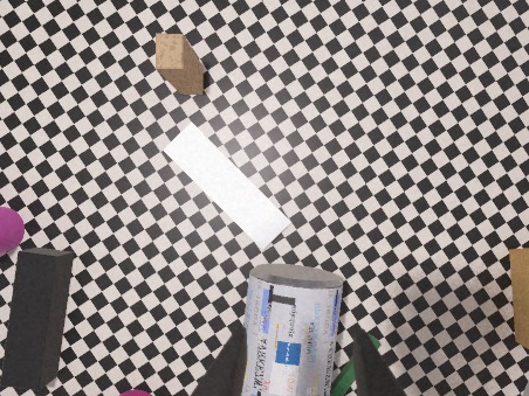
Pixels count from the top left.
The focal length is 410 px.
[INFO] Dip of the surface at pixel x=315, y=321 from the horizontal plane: 25°
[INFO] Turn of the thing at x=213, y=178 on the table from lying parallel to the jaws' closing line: 45°
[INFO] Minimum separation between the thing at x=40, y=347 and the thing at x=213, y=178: 0.118 metres
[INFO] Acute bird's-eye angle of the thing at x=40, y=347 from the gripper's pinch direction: 83°
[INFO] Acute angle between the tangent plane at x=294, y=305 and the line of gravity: 89°
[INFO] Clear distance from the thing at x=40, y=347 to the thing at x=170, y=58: 0.166 metres
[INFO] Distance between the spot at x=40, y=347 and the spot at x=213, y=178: 0.195 metres
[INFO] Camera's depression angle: 87°
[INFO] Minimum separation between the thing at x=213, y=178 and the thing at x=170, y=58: 0.025 metres
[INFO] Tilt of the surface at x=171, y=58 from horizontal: 0°
